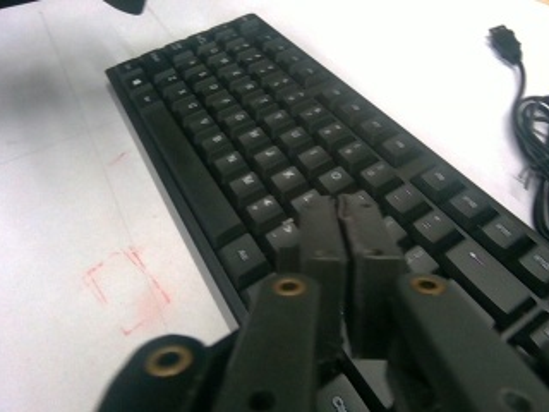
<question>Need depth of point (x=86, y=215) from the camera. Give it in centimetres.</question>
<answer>21.4 centimetres.</answer>
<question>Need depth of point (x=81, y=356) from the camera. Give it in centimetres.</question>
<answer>16.5 centimetres.</answer>
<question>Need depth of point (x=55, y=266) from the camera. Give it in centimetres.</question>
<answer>19.5 centimetres.</answer>
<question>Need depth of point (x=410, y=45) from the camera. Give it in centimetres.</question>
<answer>29.0 centimetres.</answer>
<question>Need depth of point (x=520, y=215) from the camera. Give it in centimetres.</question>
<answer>18.4 centimetres.</answer>
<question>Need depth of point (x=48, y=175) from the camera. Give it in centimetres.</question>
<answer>23.7 centimetres.</answer>
